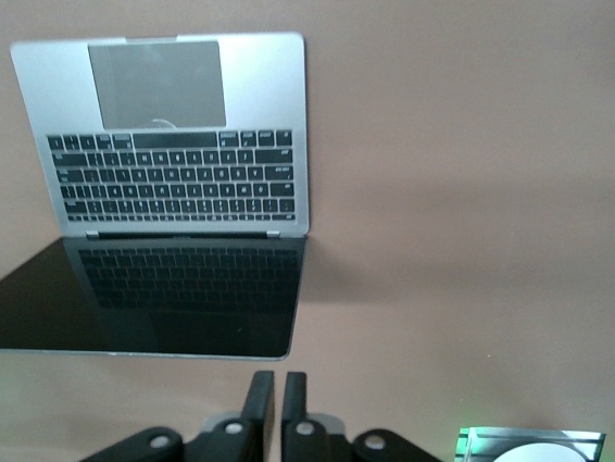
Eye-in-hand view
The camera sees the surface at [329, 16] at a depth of 0.415 meters.
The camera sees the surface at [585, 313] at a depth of 0.505 meters.
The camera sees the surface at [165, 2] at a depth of 0.420 meters.
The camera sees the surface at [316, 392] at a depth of 0.574 meters.
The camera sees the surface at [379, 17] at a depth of 0.412 meters.
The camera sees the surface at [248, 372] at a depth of 0.569 meters.
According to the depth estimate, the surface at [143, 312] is 0.362 meters from the camera.
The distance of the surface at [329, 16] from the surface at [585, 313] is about 0.453 meters.
